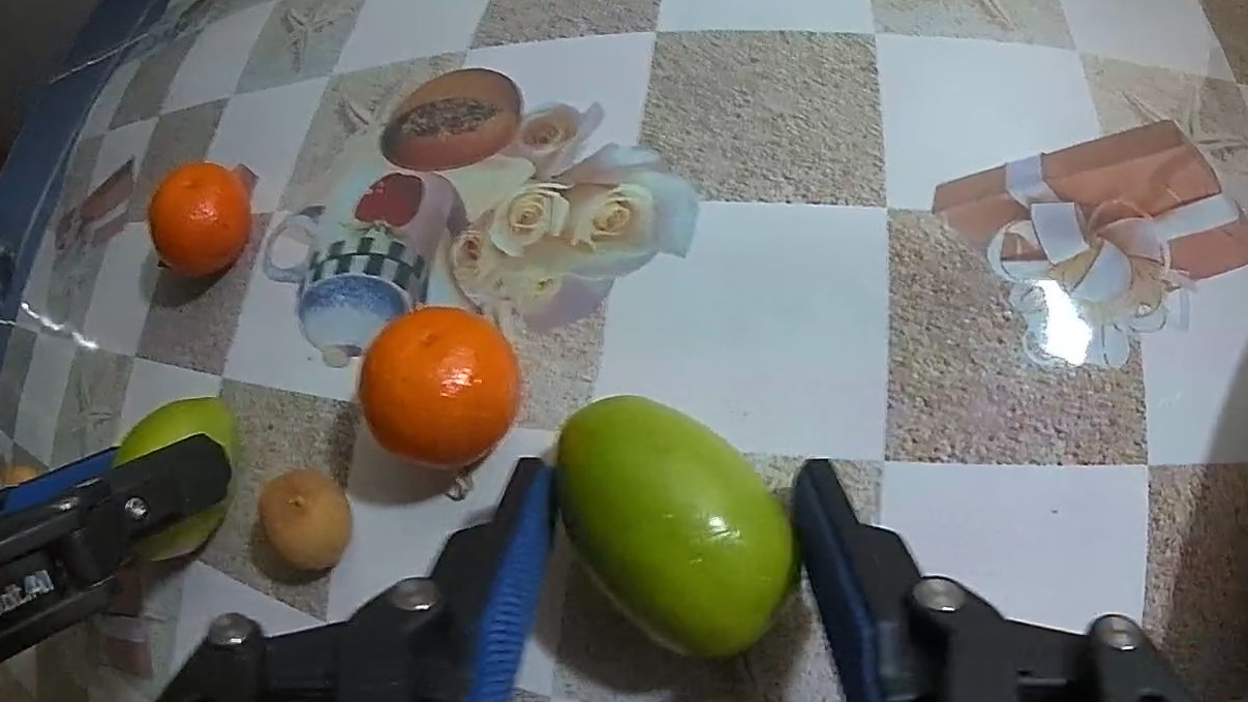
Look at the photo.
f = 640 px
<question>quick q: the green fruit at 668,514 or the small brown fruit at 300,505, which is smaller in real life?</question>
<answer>small brown fruit</answer>
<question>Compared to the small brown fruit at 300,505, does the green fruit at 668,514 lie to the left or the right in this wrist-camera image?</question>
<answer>right</answer>
